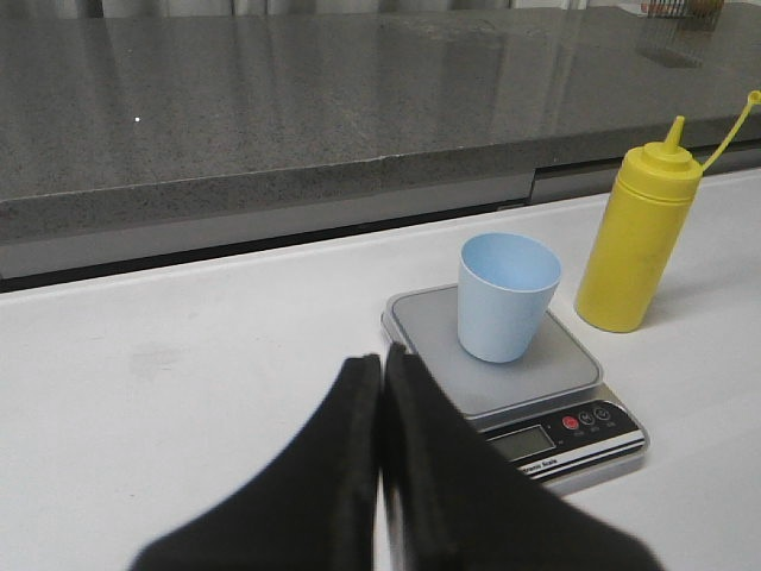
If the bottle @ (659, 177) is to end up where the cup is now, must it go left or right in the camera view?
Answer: left
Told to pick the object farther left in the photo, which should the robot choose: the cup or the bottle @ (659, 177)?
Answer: the cup
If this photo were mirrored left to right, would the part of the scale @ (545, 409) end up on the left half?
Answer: yes
